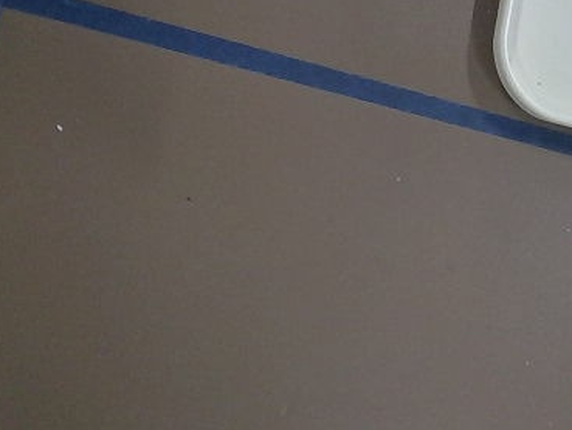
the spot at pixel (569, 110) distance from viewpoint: 12.6 inches
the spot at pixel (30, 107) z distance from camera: 10.7 inches
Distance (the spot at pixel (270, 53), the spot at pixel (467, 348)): 6.1 inches
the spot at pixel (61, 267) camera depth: 10.9 inches
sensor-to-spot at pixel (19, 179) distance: 10.7 inches
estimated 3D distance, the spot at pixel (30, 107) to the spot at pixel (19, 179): 1.0 inches
